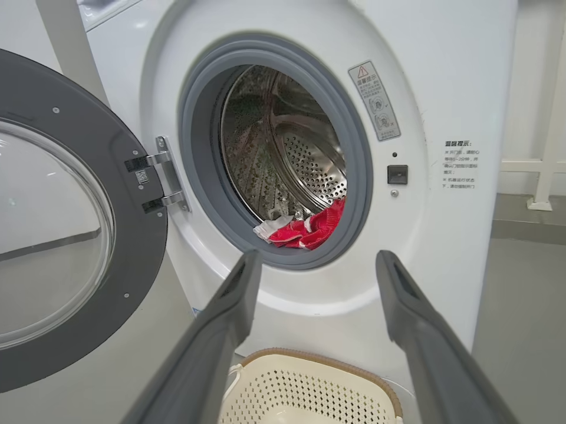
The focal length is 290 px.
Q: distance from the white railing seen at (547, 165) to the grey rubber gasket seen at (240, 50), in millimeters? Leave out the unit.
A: 1032
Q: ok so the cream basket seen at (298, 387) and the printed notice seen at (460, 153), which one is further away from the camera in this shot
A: cream basket
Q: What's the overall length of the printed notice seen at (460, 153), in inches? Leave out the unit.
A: 1.9
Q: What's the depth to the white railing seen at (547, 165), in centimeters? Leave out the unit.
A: 91.2
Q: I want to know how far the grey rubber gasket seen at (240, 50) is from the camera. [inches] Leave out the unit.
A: 13.8
